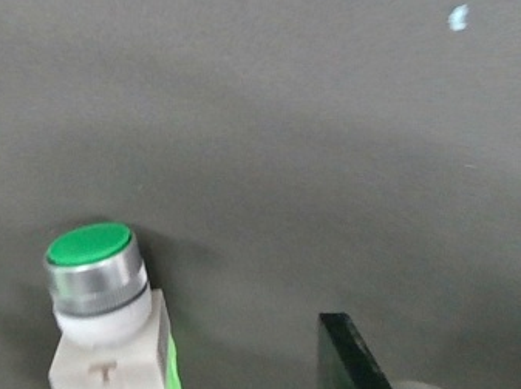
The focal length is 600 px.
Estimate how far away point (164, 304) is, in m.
0.193
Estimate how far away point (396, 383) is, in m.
0.196
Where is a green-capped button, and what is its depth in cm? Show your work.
Pixel: (90, 244)
Opposite edges: (47, 258), (130, 230)
Span in pixels = sqrt((130 - 47)**2 + (258 - 230)**2) = 88 px
Actual span ~ 2.5 cm
Depth = focal length * actual span / span in pixels = 600 * 2.5 / 88 = 17.0 cm
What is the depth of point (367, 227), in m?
0.185
